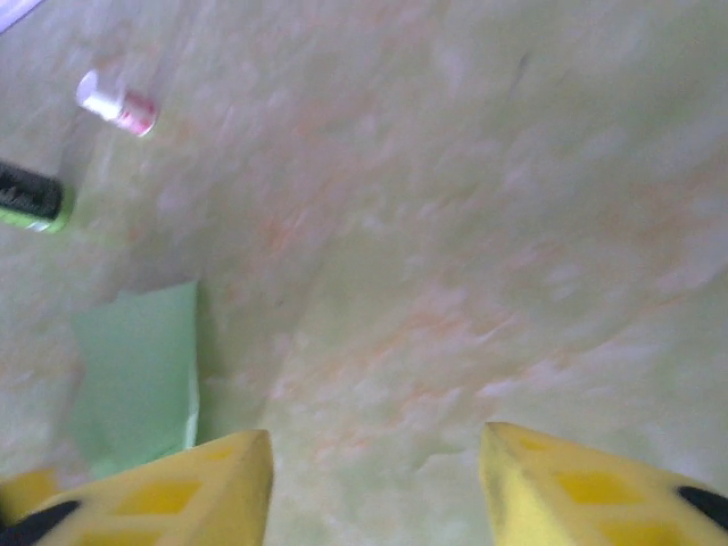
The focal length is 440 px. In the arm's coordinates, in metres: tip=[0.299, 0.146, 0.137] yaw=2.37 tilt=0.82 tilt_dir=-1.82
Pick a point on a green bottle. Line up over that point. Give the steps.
Green bottle: at (36, 204)
Spot straight below the gripper: (507, 413)
Gap right in the picture: about -0.369 m
Gap up in the picture: about 0.171 m
Picture right, in the arm's axes = (cos(yaw), sin(yaw)) = (cos(2.37), sin(2.37)) = (-0.717, 0.697)
Picture up, in the arm's axes = (-sin(yaw), cos(yaw)) = (-0.697, -0.717)
Move = gap right * picture right + gap up * picture up = -0.369 * (-0.717, 0.697) + 0.171 * (-0.697, -0.717) = (0.145, -0.380) m
Goal = tip + move = (0.299, 0.146) + (0.145, -0.380) = (0.444, -0.234) m
Length of the move = sqrt(0.145^2 + (-0.380)^2) = 0.407 m
Already lined up (within 0.02 m)? 0.407 >= 0.02, so no
